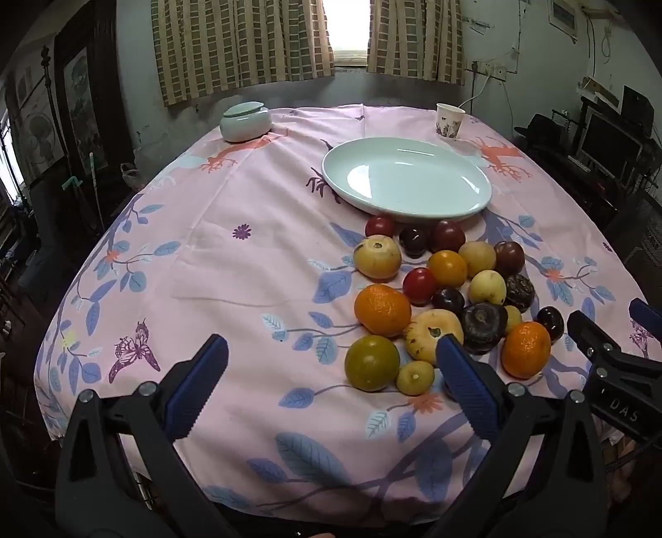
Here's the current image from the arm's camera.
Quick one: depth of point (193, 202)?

Approximately 36.0cm.

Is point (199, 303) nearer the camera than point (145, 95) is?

Yes.

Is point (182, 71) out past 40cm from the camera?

Yes.

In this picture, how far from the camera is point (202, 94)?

Approximately 95.4cm.

